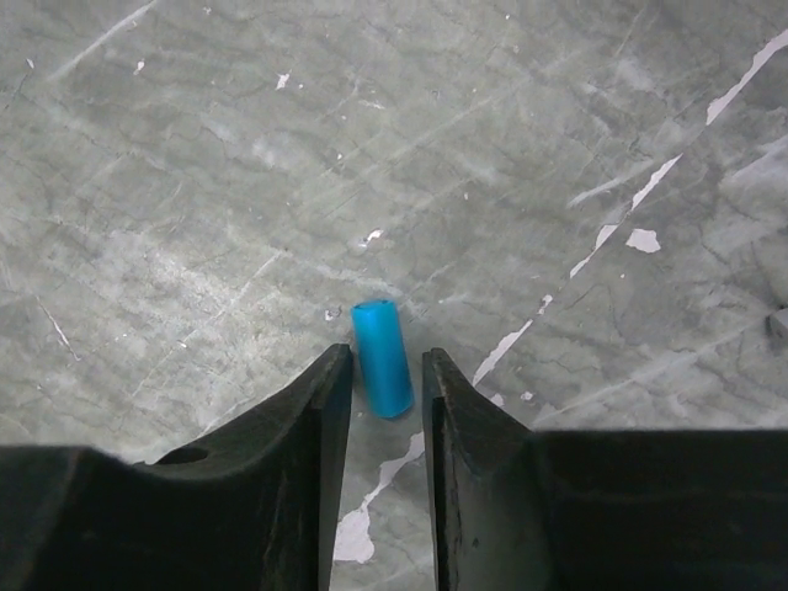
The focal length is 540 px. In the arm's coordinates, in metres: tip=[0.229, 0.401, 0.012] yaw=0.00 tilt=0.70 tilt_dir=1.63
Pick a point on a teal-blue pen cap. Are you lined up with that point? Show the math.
Teal-blue pen cap: at (383, 357)
Going straight down, the gripper lands at: (386, 360)
Gap right in the picture ≈ 0.000 m
Gap up in the picture ≈ 0.002 m
Picture right, in the arm's axes = (cos(yaw), sin(yaw)) = (cos(0.00), sin(0.00)) = (1.000, 0.000)
Picture up, in the arm's axes = (-sin(yaw), cos(yaw)) = (0.000, 1.000)
Move = gap right × picture right + gap up × picture up = 0.000 × (1.000, 0.000) + 0.002 × (0.000, 1.000) = (0.000, 0.002) m
New position = tip + move = (0.229, 0.401) + (0.000, 0.002) = (0.229, 0.403) m
Distance to move = √(0.000² + 0.002²) = 0.002 m
Lined up (within 0.02 m)? 0.002 < 0.02, so yes
